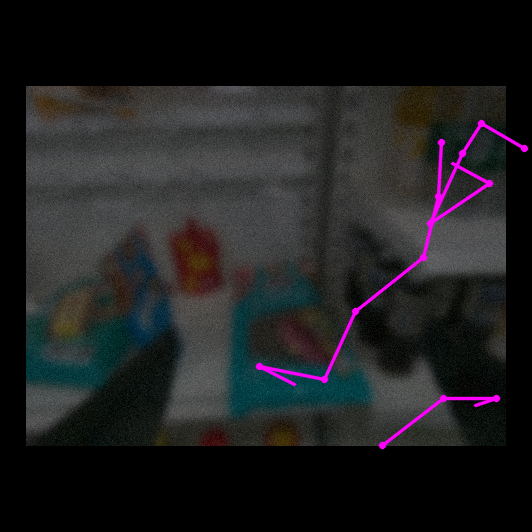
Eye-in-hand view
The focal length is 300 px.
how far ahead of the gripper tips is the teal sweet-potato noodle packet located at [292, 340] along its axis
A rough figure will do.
29 cm.
